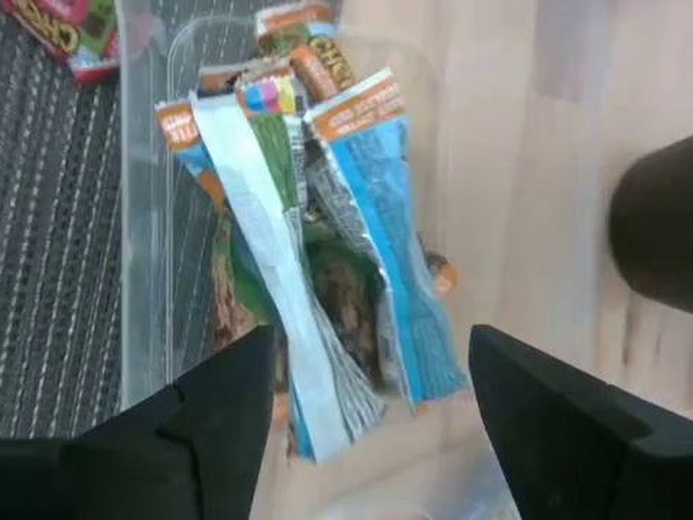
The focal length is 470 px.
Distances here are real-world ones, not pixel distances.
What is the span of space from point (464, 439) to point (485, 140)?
0.144 metres

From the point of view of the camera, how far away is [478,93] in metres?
0.227

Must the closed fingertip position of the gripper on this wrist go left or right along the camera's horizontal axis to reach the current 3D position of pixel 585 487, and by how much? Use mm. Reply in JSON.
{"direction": "right", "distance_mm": 27}

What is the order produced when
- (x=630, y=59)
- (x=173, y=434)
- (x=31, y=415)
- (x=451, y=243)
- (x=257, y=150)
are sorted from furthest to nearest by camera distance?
1. (x=630, y=59)
2. (x=451, y=243)
3. (x=31, y=415)
4. (x=257, y=150)
5. (x=173, y=434)

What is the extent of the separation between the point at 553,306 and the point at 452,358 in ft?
0.284

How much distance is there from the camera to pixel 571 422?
0.071m

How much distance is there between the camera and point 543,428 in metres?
0.078

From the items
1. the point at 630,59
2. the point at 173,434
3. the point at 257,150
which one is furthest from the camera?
the point at 630,59

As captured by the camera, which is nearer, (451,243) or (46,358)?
(46,358)

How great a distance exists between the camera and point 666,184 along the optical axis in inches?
8.72

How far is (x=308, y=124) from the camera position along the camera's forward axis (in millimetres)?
142

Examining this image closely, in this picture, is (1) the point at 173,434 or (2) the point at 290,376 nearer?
(1) the point at 173,434

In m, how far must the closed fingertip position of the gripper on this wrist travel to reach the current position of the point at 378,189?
0.054

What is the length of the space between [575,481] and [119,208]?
6.99 inches

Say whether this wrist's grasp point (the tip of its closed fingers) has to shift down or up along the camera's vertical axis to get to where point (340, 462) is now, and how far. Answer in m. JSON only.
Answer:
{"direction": "down", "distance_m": 0.072}

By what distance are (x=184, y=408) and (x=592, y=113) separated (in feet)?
0.823

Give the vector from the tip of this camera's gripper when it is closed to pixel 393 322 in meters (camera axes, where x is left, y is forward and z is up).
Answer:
(-0.009, 0.050, -0.002)

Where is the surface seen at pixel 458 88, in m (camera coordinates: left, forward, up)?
(-0.053, 0.224, 0.081)

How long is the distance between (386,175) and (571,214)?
0.140 metres

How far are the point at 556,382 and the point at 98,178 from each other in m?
0.176

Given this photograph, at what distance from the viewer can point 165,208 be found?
0.189 meters

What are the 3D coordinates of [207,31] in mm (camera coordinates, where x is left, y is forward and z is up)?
(57, 190, 94)

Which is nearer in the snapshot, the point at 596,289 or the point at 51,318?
the point at 51,318

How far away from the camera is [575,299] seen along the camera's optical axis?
243 mm

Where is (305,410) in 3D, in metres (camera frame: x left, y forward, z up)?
(0.014, 0.156, -0.050)

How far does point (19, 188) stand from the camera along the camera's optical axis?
0.573 ft

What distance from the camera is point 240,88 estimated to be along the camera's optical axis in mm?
134
